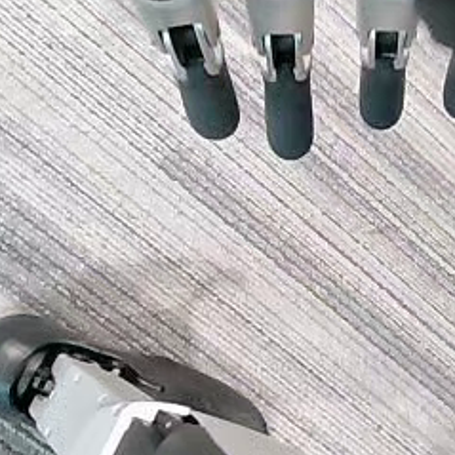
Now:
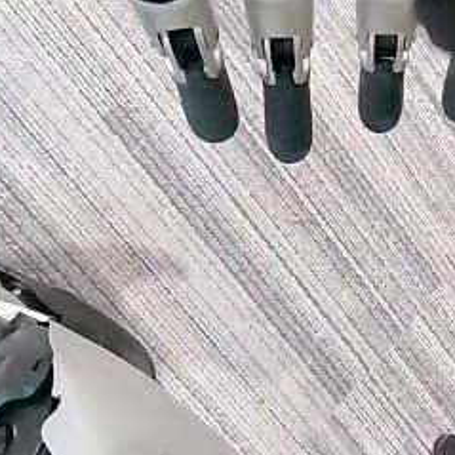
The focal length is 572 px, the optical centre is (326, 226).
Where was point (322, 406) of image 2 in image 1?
[442, 419]
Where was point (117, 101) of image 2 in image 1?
[168, 145]
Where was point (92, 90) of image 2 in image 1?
[141, 139]
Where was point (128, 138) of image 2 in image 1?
[188, 181]
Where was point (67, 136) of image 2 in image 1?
[127, 193]
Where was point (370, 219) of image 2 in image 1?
[449, 211]
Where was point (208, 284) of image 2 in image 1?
[299, 316]
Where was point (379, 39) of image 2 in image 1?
on the gripper
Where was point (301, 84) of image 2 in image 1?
on the gripper
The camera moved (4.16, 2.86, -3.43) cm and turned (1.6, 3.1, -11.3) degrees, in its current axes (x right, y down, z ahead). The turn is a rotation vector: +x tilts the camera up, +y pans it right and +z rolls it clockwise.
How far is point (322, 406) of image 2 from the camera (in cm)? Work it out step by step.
Same point in image 1: (442, 419)
Lens distortion: small
Without the rotation = (442, 419) rotated by (-1.6, -3.1, 11.3) degrees = (370, 451)
Disparity in x = 370 - 322 = 48 px
Pixels from centre = 370 - 326 = 44 px
Depth = (focal length * move right - pixels from centre * move ahead) / disparity = (572 * 4.16 - 44 * (-3.43)) / 48 = (2379.52 - (-150.92)) / 48 = 2530.44 / 48 = 52.7 cm
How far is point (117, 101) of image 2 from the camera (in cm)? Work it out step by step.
Same point in image 1: (168, 145)
Lens distortion: small
Without the rotation = (168, 145) rotated by (-1.6, -3.1, 11.3) degrees = (153, 127)
Disparity in x = 153 - 117 = 36 px
Pixels from centre = 153 - 326 = -173 px
Depth = (focal length * move right - pixels from centre * move ahead) / disparity = (572 * 4.16 - (-173) * (-3.43)) / 36 = (2379.52 - 593.39) / 36 = 1786.13 / 36 = 49.6 cm
